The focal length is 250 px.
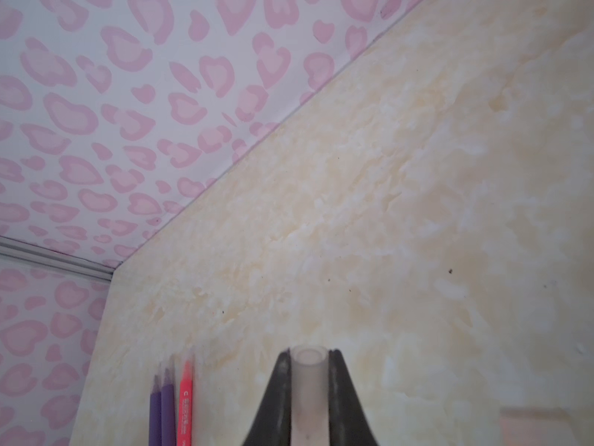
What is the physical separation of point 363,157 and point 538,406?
0.272 m

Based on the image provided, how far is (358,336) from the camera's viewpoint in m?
0.245

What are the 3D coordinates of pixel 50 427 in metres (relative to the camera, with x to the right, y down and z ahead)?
(-0.528, 0.411, 0.556)

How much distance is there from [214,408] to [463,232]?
1.141ft

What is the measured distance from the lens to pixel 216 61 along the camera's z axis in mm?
433

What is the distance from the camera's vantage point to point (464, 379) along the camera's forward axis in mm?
185

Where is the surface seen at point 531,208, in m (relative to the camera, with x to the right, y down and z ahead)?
(0.197, -0.012, 0.199)

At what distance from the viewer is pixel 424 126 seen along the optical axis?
292 millimetres

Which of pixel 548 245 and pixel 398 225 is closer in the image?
pixel 548 245

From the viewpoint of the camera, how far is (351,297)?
265 mm

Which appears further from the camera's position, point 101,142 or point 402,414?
point 101,142

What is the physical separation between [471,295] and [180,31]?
50.6 centimetres

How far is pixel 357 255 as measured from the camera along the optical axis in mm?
281

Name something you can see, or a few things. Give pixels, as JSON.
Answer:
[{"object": "clear pen cap", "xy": [308, 389]}]

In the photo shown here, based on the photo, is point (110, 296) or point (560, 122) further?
point (110, 296)

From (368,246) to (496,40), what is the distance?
0.885 feet

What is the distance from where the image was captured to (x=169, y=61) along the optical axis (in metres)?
0.423

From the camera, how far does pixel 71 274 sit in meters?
0.711
